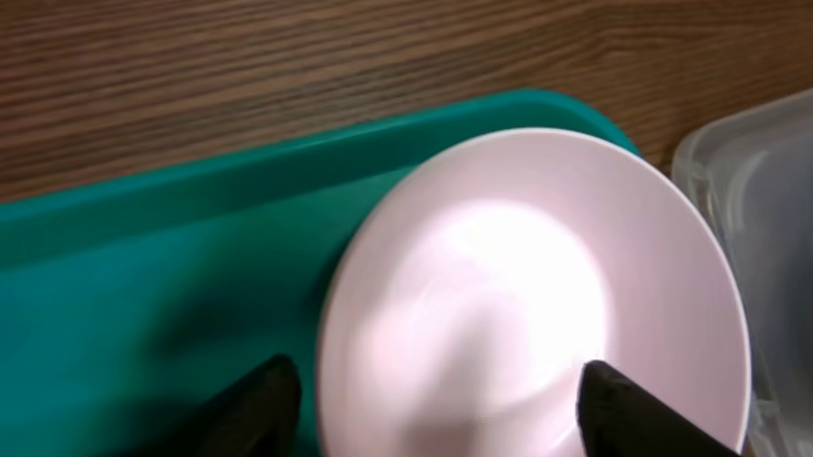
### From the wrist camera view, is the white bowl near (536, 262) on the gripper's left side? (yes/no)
No.

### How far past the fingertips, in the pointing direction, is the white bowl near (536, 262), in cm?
5.6 cm.

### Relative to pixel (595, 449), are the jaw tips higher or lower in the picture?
Higher.

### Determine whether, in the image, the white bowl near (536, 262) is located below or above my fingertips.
Above.

